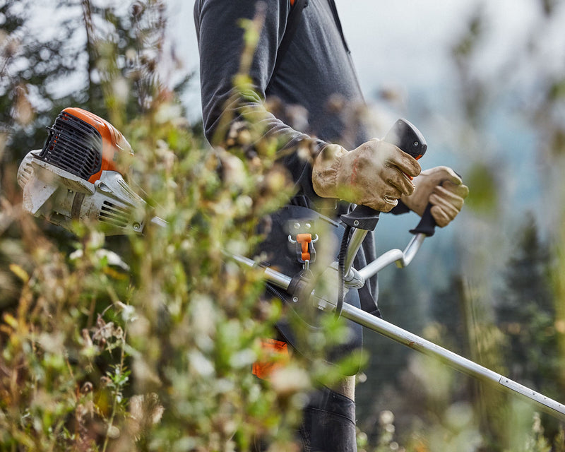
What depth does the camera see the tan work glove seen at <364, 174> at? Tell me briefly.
Looks like 1.35 m.

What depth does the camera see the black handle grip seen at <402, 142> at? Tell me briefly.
Looks like 1.35 m.

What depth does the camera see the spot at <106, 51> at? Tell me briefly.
Looks like 1.05 m.

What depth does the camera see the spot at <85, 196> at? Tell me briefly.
Looks like 1.50 m.

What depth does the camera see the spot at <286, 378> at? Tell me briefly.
Looks like 0.98 m.

